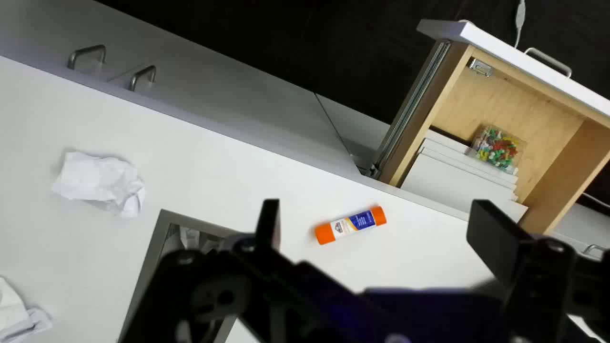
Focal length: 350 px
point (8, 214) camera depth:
46.4 cm.
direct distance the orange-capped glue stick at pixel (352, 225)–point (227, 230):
18.2 cm.
